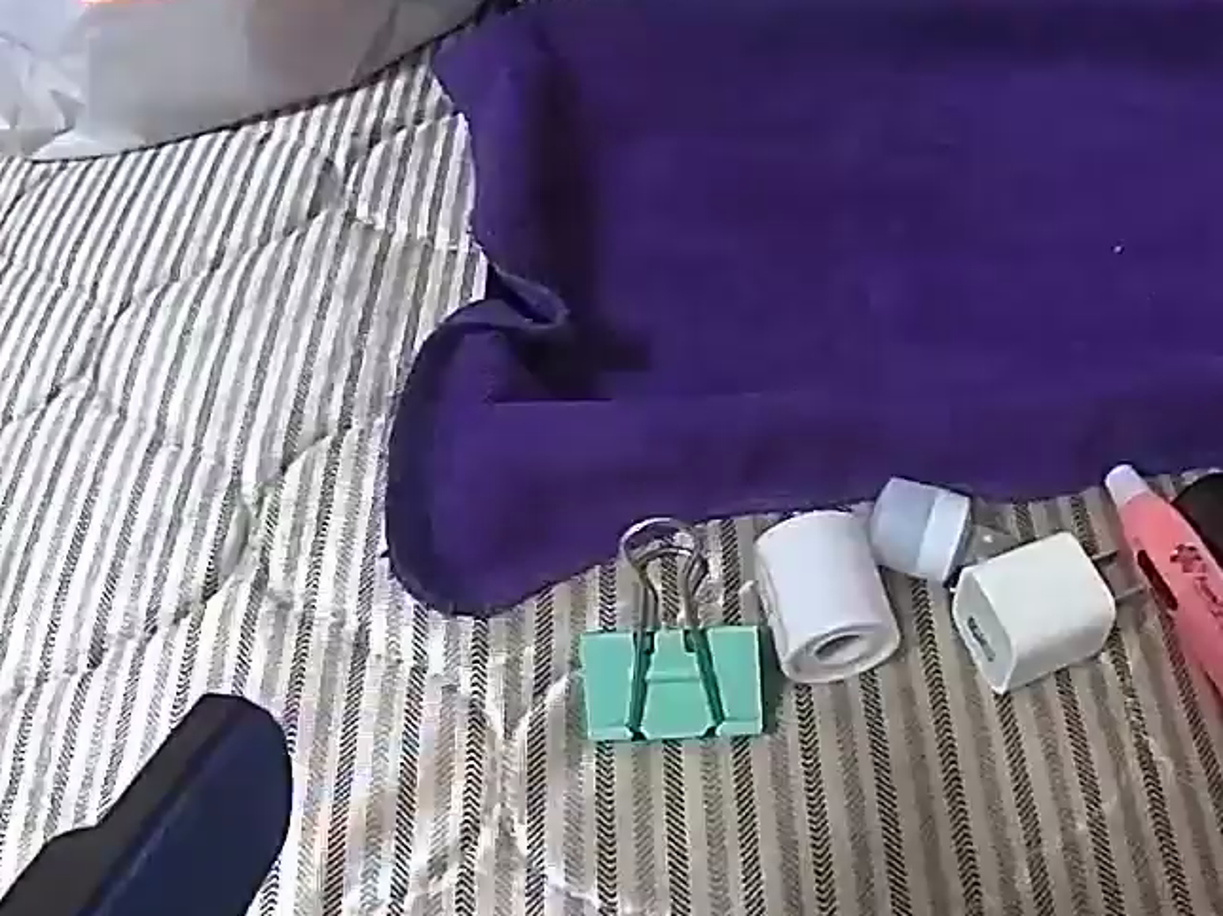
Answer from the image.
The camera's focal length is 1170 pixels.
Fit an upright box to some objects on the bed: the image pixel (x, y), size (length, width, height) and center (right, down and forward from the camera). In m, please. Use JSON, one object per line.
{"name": "green binder clip", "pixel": [672, 674], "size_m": [0.059, 0.041, 0.017], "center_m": [0.014, 0.038, 0.279]}
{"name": "white tape roll", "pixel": [1041, 607], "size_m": [0.030, 0.026, 0.024], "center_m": [0.098, 0.041, 0.262]}
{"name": "white tape roll", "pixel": [829, 615], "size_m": [0.031, 0.028, 0.025], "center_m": [0.049, 0.035, 0.272]}
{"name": "white plastic cap", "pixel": [918, 530], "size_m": [0.023, 0.019, 0.022], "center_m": [0.075, 0.023, 0.281]}

